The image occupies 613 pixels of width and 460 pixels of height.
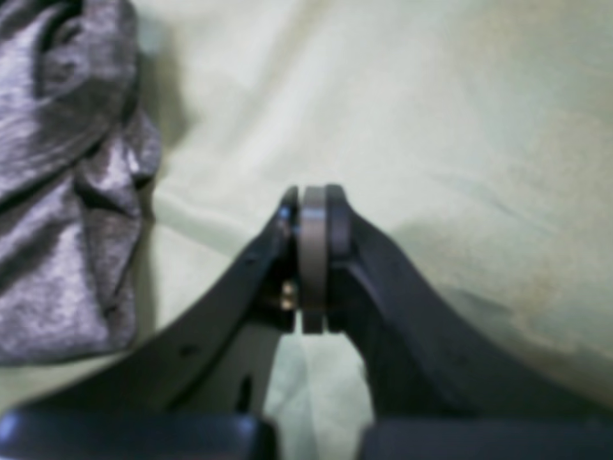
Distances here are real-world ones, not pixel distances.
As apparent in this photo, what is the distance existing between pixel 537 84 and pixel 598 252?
8.3 centimetres

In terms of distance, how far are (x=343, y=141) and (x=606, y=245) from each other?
0.125 meters

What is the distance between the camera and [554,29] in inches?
6.58

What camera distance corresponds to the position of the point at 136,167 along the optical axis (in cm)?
19.6

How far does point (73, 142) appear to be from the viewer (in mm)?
186

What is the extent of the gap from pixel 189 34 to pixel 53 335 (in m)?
0.186

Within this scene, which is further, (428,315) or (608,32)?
(608,32)

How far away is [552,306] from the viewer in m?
0.139

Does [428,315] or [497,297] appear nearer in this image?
[428,315]

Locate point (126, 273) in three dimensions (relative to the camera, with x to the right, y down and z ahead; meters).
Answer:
(-0.094, 0.022, 0.186)

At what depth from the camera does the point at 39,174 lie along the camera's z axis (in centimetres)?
17.7

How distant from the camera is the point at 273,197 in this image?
0.597 feet

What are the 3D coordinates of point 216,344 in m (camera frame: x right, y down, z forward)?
(-0.015, 0.019, 0.060)

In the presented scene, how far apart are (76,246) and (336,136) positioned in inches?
5.45

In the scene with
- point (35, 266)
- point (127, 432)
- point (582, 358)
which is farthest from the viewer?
point (35, 266)

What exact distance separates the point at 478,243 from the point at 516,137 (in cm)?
5.5

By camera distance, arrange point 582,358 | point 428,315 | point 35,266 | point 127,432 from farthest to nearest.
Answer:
point 35,266 > point 582,358 > point 428,315 > point 127,432

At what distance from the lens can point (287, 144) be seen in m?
0.188

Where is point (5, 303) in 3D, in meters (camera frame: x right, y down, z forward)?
(-0.143, 0.035, 0.171)

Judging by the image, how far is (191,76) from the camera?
8.41 inches

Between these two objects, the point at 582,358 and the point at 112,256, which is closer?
the point at 582,358

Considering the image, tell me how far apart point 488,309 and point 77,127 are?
0.219 m

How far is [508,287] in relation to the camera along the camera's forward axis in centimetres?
14.5
